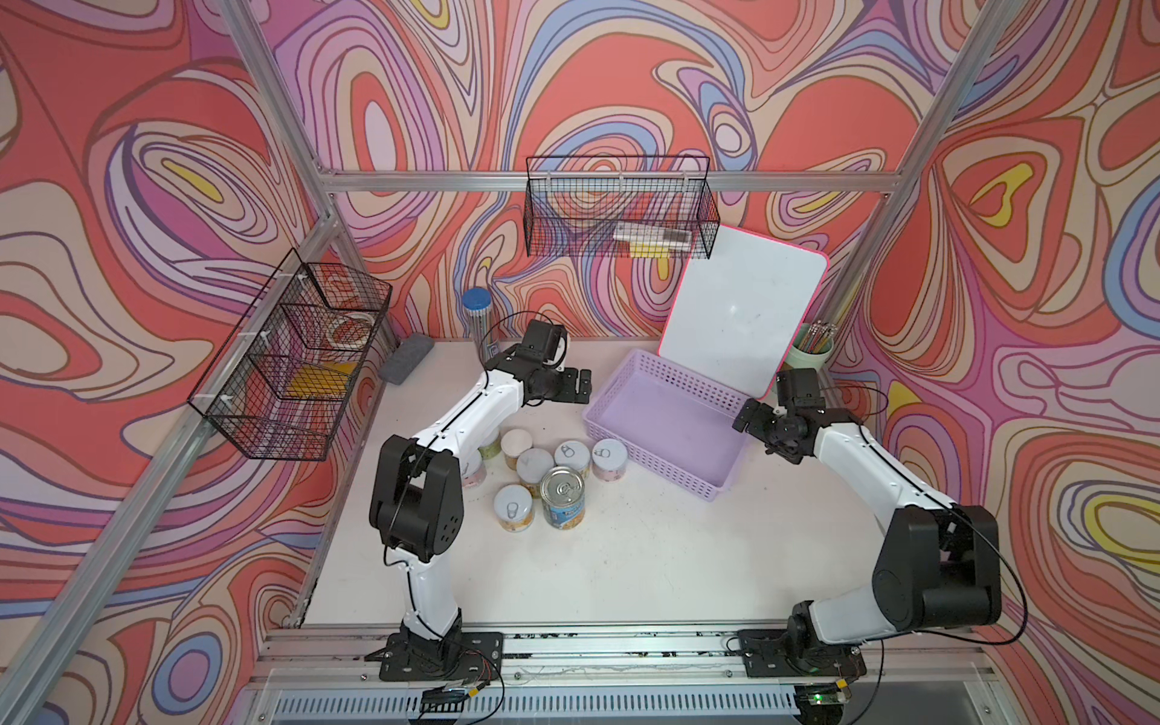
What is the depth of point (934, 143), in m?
0.836
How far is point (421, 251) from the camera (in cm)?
105.5
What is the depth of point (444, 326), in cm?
123.1
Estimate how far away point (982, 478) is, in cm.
74.3
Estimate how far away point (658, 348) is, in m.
1.114
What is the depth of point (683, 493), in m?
0.939
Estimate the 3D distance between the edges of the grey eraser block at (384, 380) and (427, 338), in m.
0.158
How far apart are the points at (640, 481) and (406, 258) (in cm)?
75.9
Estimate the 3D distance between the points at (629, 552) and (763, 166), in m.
0.828
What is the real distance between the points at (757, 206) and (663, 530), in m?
0.730
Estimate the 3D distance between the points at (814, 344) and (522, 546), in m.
0.787
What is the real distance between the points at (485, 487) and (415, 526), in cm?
44.8
